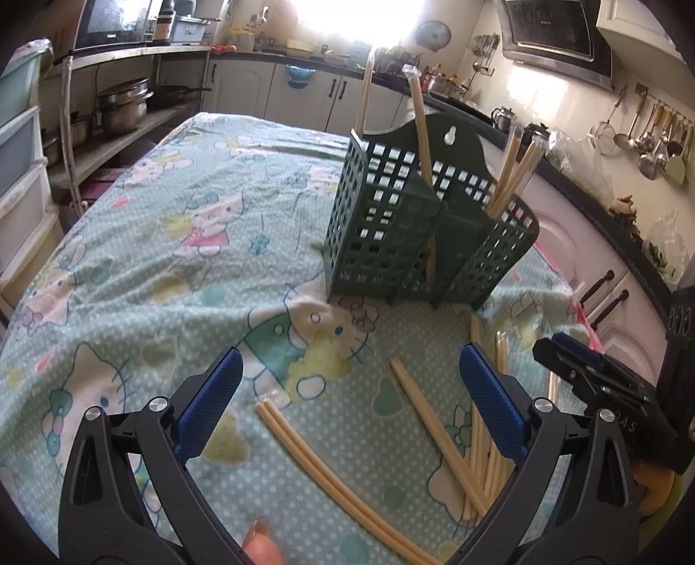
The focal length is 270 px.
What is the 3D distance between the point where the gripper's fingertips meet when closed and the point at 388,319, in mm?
100

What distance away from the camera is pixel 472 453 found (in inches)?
5.93

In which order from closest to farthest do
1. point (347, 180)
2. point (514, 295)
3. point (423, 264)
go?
point (347, 180), point (423, 264), point (514, 295)

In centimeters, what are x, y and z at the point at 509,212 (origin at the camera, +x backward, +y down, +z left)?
(-23.1, -6.6, -16.5)

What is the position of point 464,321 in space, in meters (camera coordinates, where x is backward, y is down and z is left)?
(-0.250, 0.045, -0.119)

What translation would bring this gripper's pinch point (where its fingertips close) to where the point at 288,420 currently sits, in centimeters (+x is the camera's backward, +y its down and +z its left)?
(-1.2, 5.2, 3.5)

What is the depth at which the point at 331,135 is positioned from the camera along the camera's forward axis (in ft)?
1.824

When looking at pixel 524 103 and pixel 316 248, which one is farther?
pixel 524 103

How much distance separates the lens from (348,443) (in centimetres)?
14.3

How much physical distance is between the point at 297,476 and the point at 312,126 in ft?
5.817

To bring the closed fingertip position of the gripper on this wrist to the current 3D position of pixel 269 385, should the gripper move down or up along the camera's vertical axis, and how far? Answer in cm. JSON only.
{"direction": "down", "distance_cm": 3.4}

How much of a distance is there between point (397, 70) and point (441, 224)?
212.7cm

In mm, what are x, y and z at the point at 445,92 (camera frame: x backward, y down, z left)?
(-1284, -1141, -605)

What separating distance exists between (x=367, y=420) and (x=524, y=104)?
1.768 metres

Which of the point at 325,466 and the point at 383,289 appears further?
the point at 383,289

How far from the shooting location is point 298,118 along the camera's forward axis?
145.7 cm

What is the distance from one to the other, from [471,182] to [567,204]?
0.481 meters

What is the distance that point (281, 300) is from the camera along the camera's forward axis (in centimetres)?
20.7

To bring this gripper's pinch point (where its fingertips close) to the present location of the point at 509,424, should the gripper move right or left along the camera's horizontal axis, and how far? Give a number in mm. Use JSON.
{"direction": "right", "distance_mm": 51}

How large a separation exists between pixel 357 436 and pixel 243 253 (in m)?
0.176

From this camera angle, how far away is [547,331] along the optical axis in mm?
283

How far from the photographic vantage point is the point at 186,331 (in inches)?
5.92

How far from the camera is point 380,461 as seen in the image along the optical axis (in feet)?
0.453

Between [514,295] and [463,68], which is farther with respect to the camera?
[463,68]

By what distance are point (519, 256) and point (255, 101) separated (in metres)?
1.701

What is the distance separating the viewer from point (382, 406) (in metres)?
0.166

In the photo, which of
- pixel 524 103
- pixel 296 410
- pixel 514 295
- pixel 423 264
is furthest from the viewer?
pixel 524 103
